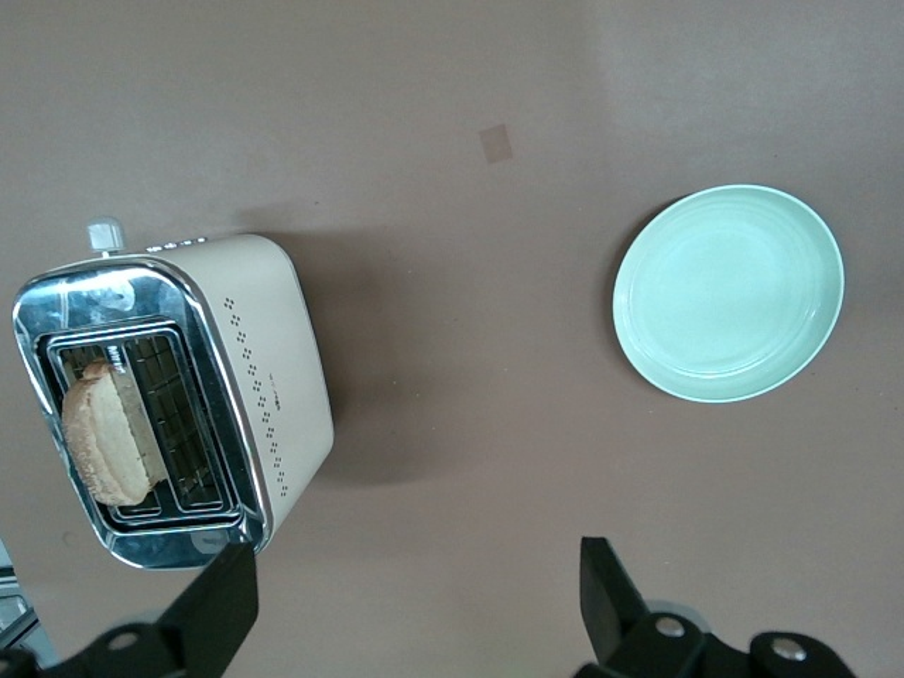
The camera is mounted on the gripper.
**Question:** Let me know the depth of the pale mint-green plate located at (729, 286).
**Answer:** About 50.2cm from the camera.

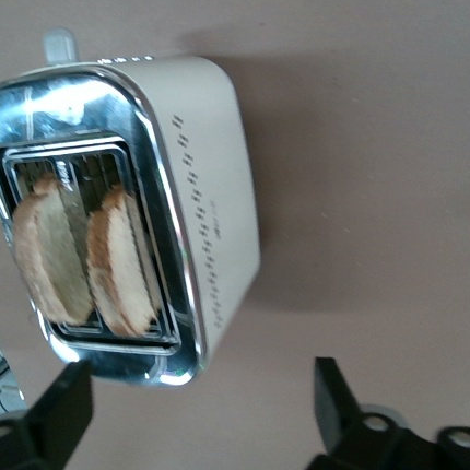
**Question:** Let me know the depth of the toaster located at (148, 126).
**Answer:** About 25.7cm from the camera.

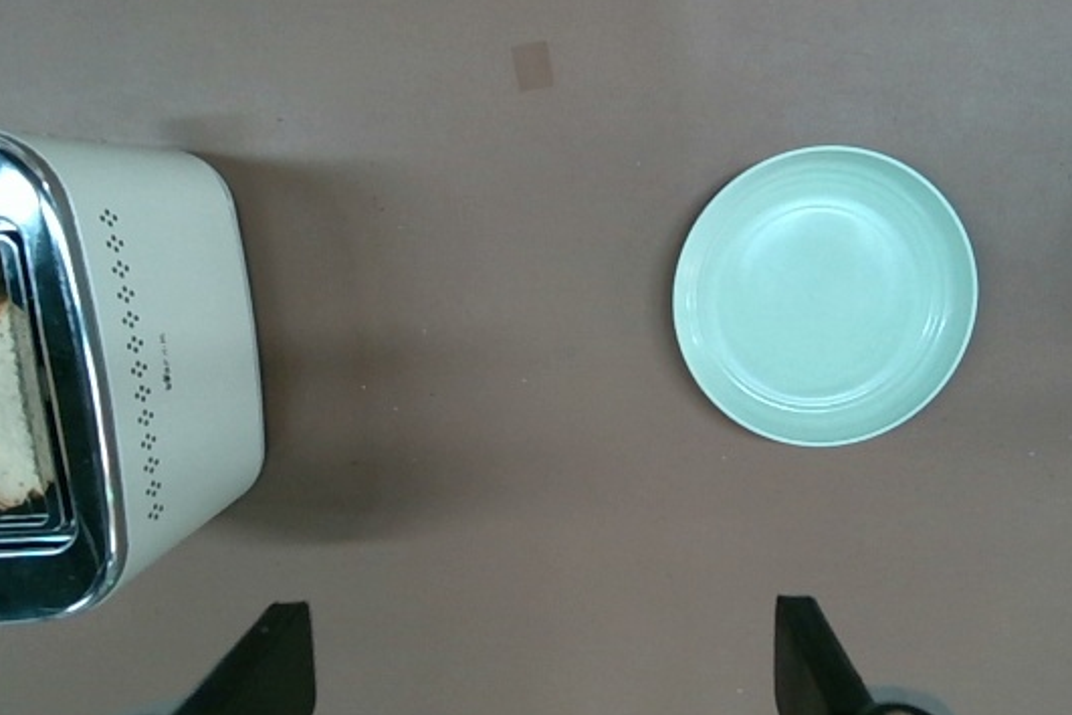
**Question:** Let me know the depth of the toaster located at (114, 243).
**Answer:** About 39.9cm from the camera.

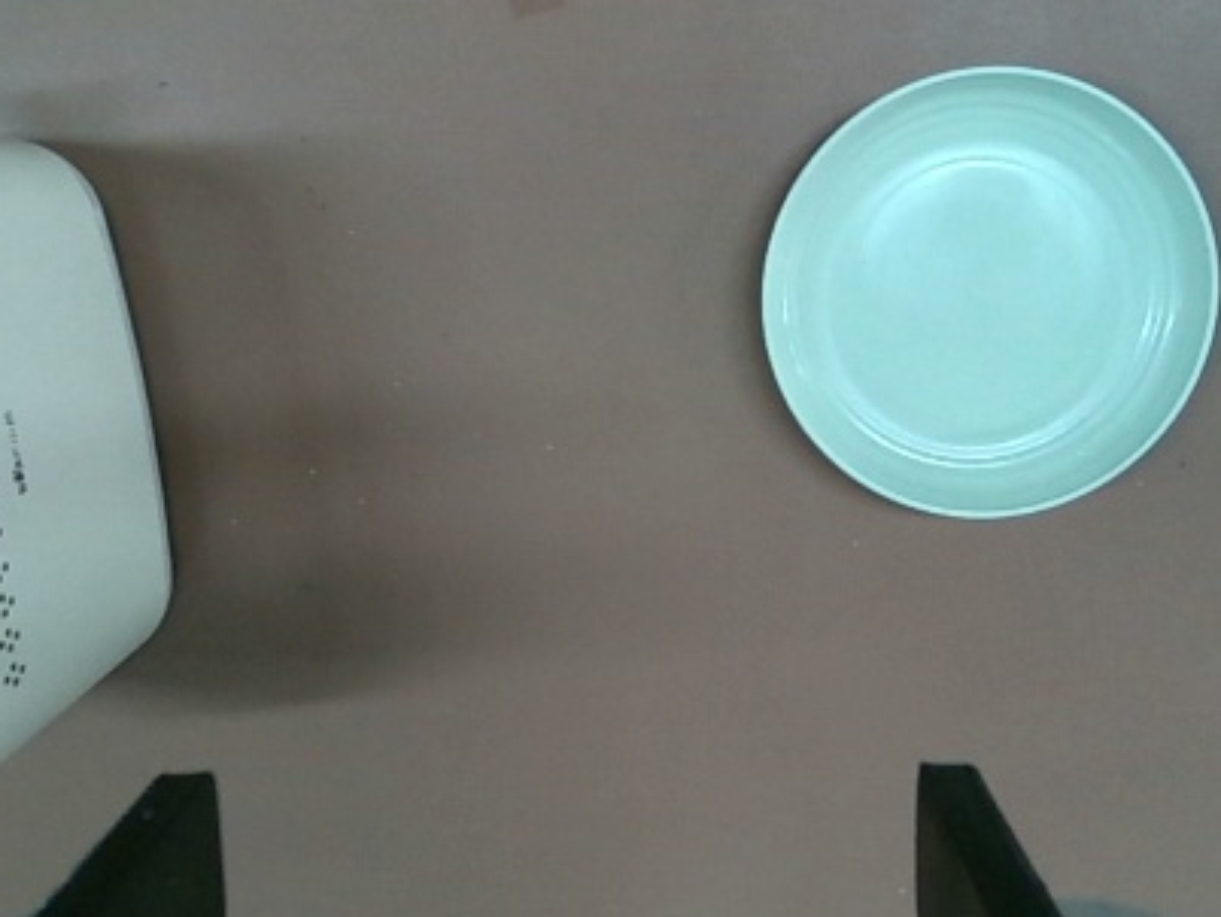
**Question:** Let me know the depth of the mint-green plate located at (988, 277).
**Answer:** About 53.2cm from the camera.

